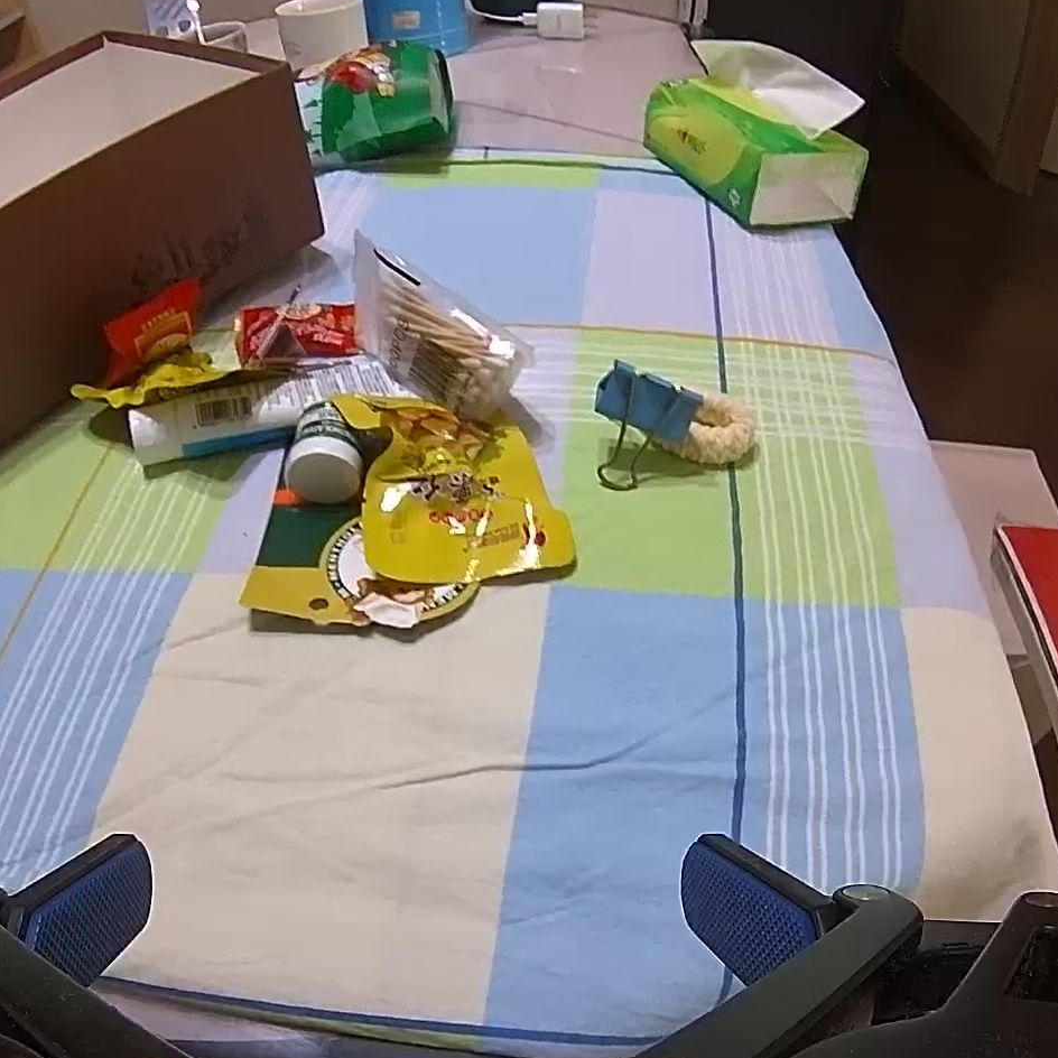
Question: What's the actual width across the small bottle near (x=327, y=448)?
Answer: 3.0 cm

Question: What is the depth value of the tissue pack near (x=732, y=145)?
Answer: 42.6 cm

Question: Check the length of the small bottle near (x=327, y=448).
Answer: 4.3 cm

